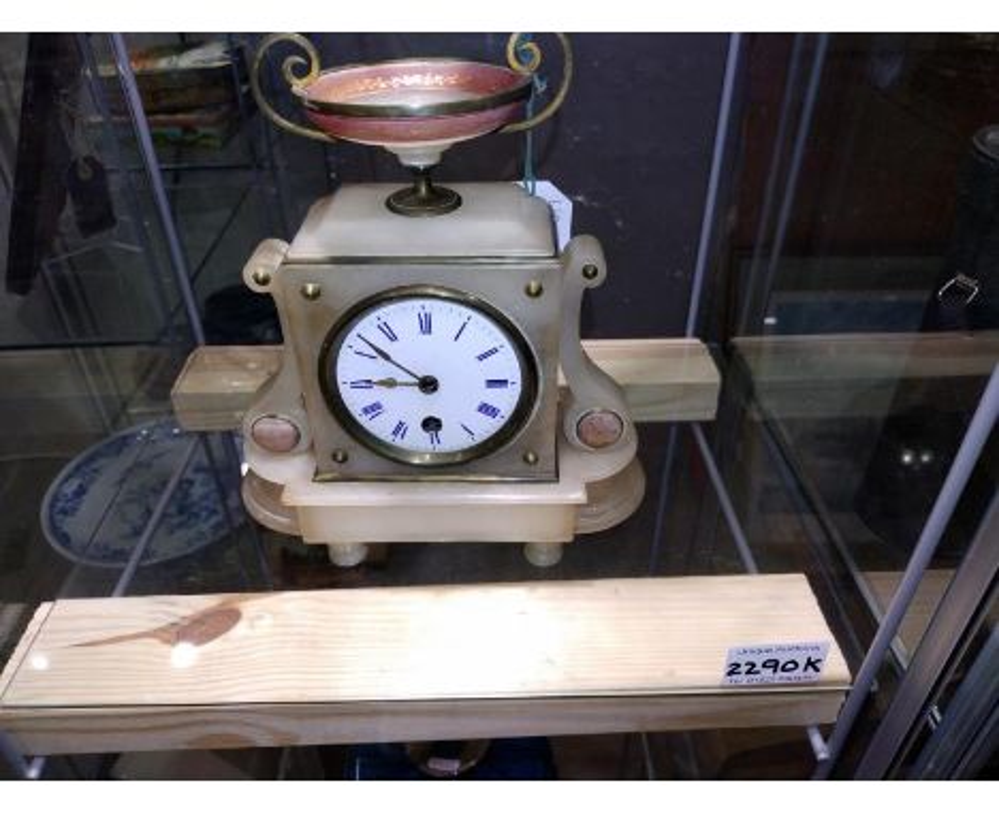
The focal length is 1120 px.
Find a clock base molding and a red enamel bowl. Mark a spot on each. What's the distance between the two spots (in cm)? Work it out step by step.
Clock base molding: pixel (453, 508), depth ≈ 56.9 cm
Red enamel bowl: pixel (415, 101), depth ≈ 52.7 cm
Difference across the image ≈ 19.6 cm
Depth difference = 56.9 - 52.7 = 4.2 cm
Total distance = √(difference across the image² + depth difference²) = √(19.6² + 4.2²) = 20.0 cm
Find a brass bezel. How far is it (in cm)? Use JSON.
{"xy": [413, 455], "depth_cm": 56.1}
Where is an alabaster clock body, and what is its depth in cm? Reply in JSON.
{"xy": [436, 380], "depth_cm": 53.6}
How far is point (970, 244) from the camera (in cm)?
53.0
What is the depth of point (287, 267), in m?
0.51
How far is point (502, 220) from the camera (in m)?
0.53
